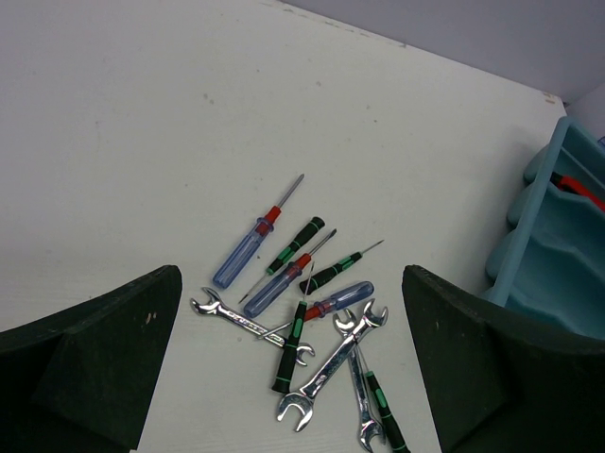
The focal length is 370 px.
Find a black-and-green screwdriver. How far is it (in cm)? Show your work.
Location: (316, 224)
Endpoints: (239, 300), (321, 219)
Span in pixels = sqrt((321 - 239)^2 + (300 - 219)^2) = 115 px
Actual span ≈ 14.2 cm
Depth = focal length * actual span / span in pixels = 370 * 14.2 / 115 = 45.7 cm
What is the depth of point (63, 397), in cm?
7.8
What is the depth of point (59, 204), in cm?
37.6
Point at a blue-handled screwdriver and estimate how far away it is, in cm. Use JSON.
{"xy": [252, 240], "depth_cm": 42.5}
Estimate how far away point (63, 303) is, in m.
0.35
